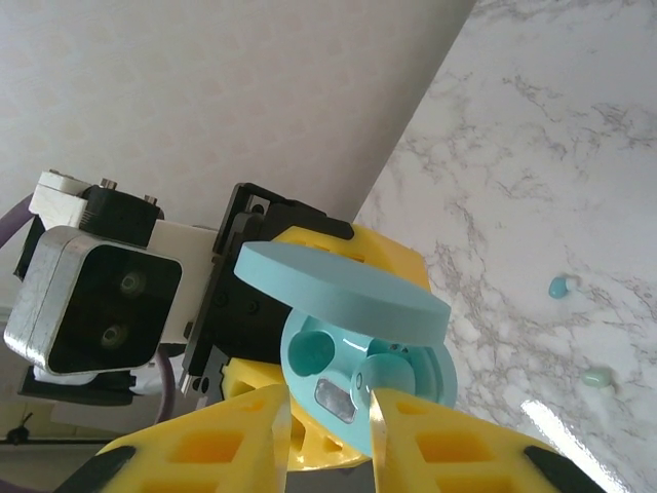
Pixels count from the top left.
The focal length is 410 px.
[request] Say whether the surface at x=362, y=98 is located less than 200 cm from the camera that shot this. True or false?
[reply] true
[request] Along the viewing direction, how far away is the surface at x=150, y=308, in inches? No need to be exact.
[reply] Roughly 5 in.
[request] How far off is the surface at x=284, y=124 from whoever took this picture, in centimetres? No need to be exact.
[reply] 66 cm from the camera.
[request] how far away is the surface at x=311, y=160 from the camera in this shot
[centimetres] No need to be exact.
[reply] Close to 71 cm.
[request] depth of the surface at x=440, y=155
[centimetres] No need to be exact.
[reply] Somewhere near 59 cm.
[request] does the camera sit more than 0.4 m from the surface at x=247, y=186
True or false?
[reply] false
